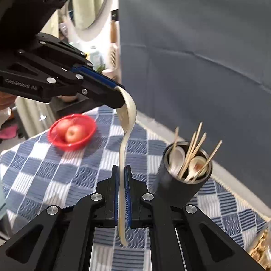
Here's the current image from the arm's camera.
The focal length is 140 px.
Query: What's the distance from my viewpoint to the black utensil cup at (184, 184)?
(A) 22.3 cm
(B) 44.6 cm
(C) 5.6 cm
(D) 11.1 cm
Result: (A) 22.3 cm
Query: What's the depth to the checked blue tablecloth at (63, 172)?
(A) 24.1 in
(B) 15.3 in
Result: (B) 15.3 in
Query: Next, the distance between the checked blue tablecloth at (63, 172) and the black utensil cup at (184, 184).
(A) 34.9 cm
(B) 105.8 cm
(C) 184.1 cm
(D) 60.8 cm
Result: (A) 34.9 cm
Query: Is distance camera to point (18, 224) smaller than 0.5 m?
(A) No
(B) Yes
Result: (B) Yes
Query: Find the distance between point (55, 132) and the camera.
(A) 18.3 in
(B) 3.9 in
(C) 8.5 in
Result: (A) 18.3 in
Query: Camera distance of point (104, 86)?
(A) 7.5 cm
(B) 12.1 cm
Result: (B) 12.1 cm
